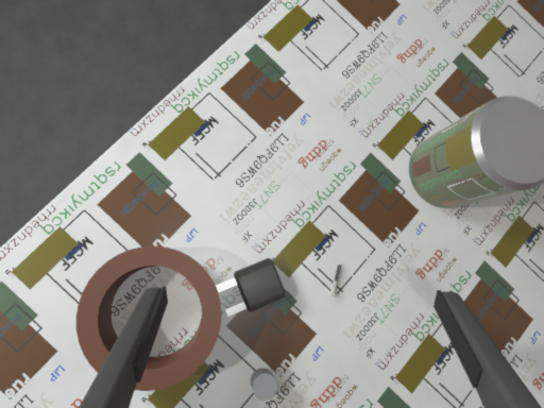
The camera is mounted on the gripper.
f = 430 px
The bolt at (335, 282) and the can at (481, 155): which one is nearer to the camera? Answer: the can
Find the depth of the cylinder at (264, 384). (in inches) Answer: 14.0 in
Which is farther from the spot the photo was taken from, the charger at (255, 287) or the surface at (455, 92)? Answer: the surface at (455, 92)
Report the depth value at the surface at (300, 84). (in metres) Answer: 0.423 m
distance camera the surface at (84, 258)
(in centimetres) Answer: 36.8 cm
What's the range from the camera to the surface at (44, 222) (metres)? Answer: 0.368 m
